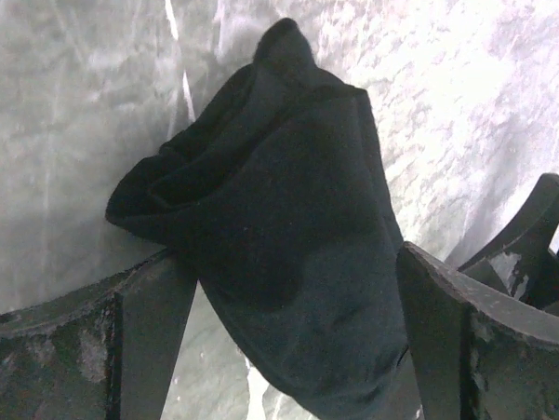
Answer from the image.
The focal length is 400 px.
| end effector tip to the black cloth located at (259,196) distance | 2 centimetres |
